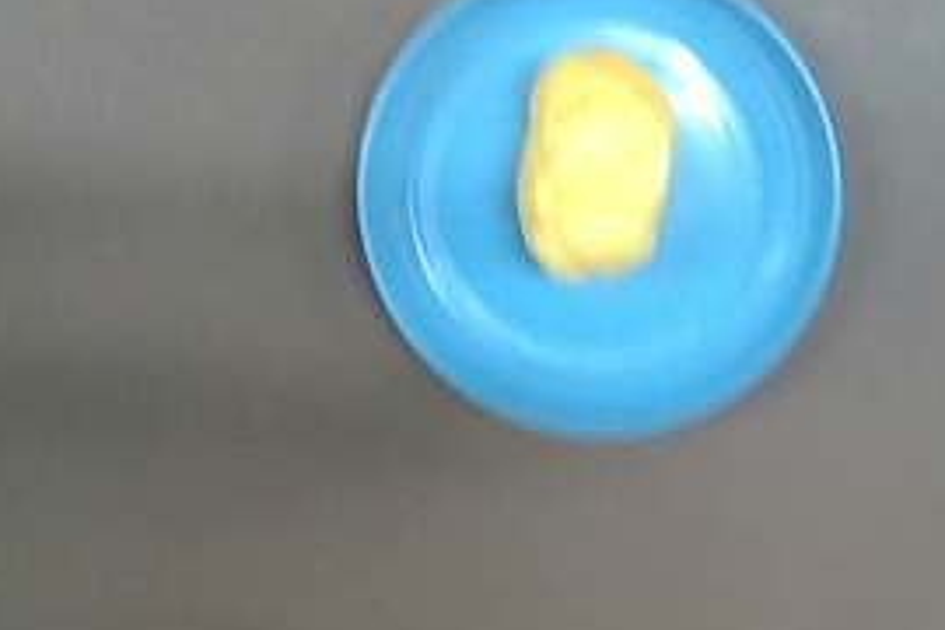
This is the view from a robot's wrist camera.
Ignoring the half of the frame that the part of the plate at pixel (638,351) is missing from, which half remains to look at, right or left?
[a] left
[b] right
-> [b] right
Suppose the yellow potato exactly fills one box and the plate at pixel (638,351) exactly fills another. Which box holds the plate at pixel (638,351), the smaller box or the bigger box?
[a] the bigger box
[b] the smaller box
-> [a] the bigger box
